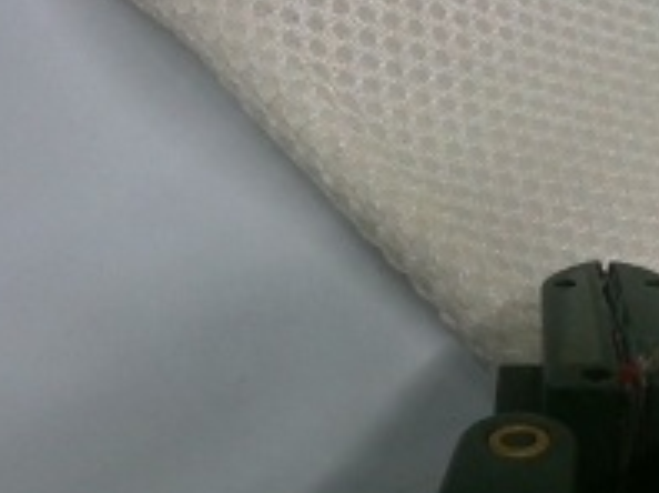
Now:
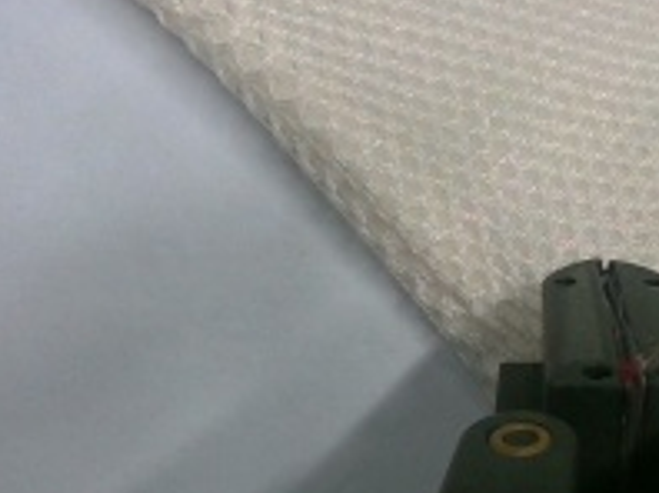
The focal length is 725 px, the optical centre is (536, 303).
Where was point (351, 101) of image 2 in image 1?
hidden
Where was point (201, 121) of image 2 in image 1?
[424, 351]
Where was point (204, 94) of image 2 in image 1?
[427, 323]
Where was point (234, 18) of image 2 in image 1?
[457, 249]
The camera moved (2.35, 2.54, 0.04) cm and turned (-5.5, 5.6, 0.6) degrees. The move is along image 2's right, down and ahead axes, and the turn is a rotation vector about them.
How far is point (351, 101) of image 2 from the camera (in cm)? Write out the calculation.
Same point in image 1: hidden, so can't triangulate
Depth ≈ 11.5 cm
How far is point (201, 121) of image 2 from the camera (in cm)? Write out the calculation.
Same point in image 1: (424, 351)
Lens distortion: small
Without the rotation = (424, 351) rotated by (5.5, -5.6, -0.6) degrees = (350, 283)
Parallax in y = 283 − 121 = 162 px
Pixels from centre = 283 − 303 = -20 px
Depth = (focal length × move down − pixels from centre × move ahead) / parallax = (725 × 2.54 − (-20) × 0.04) / 162 = (1841.5 − (-0.8)) / 162 = 1842.3 / 162 = 11.4 cm
